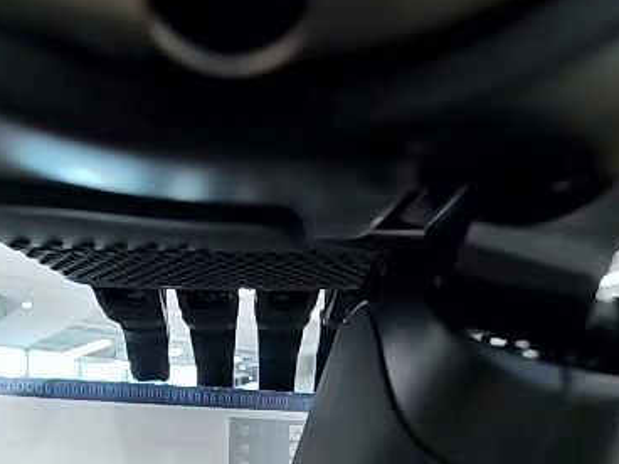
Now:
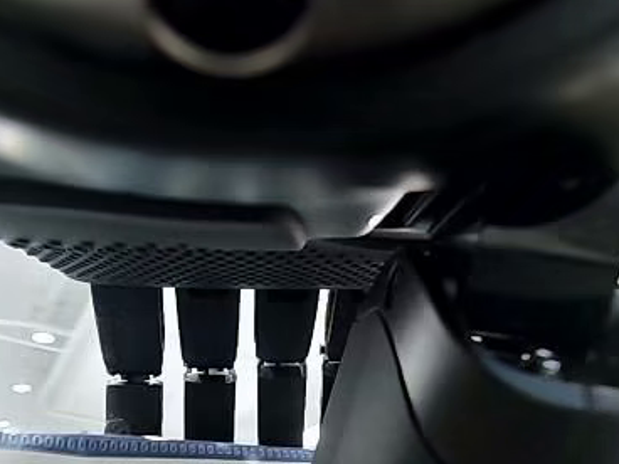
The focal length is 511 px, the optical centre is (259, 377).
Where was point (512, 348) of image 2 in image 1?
on the gripper
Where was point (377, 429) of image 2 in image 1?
on the gripper
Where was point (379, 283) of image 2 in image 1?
on the gripper
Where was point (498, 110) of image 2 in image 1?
on the gripper
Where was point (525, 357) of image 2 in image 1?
on the gripper
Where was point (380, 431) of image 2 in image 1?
on the gripper
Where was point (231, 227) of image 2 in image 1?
on the gripper
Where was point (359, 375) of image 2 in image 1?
on the gripper
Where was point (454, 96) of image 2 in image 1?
on the gripper
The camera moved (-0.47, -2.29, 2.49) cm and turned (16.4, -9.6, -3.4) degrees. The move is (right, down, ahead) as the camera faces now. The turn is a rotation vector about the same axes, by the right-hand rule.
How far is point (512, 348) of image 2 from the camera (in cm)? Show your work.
Match in image 1: it moves with the camera, so can't triangulate
Estimated depth: about 5.9 cm
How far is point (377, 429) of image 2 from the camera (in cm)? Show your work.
Match in image 1: it moves with the camera, so can't triangulate
Estimated depth: about 6.2 cm
